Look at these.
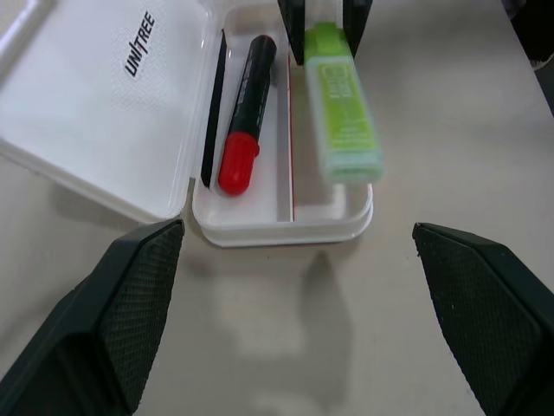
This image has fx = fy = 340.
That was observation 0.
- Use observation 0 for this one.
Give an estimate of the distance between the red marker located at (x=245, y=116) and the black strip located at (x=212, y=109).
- Approximately 0.026 meters.
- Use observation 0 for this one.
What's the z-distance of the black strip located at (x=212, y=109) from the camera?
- Approximately 0.202 meters.
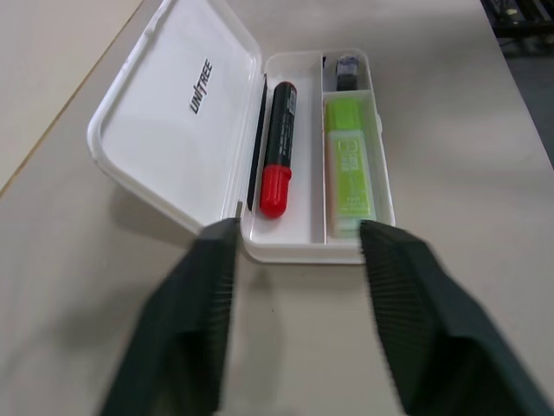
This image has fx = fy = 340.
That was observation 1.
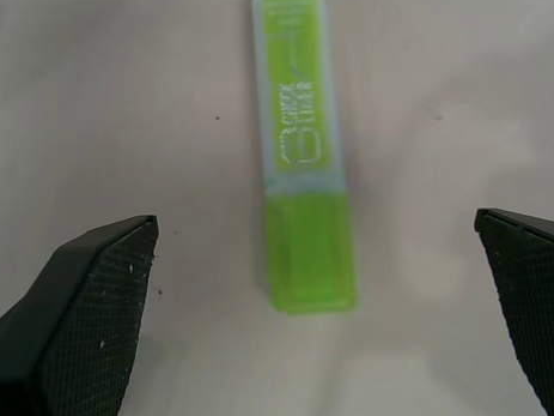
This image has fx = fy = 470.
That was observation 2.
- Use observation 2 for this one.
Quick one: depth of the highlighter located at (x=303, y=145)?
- Approximately 0.155 meters.
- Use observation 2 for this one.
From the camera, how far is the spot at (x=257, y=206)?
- Approximately 0.152 meters.
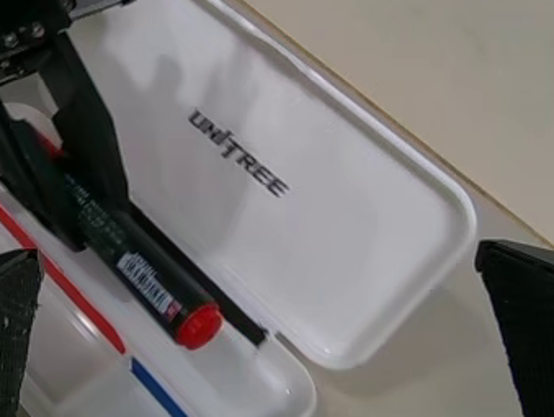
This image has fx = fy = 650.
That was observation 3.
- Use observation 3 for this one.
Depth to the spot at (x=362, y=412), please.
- Approximately 0.268 meters.
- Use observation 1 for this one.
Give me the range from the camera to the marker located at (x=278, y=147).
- Approximately 0.215 meters.
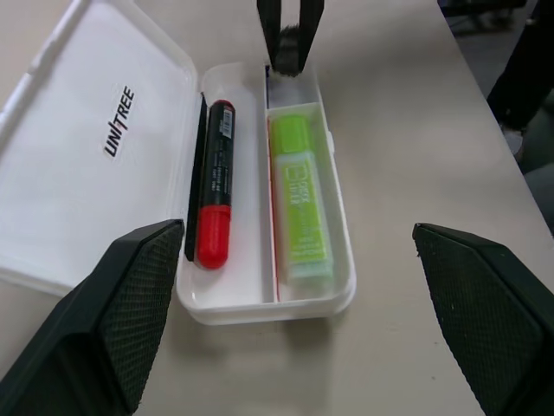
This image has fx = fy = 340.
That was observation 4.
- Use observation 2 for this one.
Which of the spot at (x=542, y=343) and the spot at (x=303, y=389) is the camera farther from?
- The spot at (x=303, y=389).
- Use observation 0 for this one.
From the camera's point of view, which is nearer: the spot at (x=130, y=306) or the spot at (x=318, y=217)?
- The spot at (x=130, y=306).
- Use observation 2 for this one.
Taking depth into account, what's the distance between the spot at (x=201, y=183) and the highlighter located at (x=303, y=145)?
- Approximately 0.035 meters.
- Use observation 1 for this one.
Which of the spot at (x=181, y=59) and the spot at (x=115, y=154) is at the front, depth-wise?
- The spot at (x=115, y=154).
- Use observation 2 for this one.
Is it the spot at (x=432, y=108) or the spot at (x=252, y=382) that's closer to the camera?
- The spot at (x=252, y=382).
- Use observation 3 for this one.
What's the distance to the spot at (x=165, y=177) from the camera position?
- Approximately 0.301 meters.
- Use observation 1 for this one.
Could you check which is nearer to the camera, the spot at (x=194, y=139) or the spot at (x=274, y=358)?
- The spot at (x=274, y=358).
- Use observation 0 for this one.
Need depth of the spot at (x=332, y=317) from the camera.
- Approximately 0.142 meters.
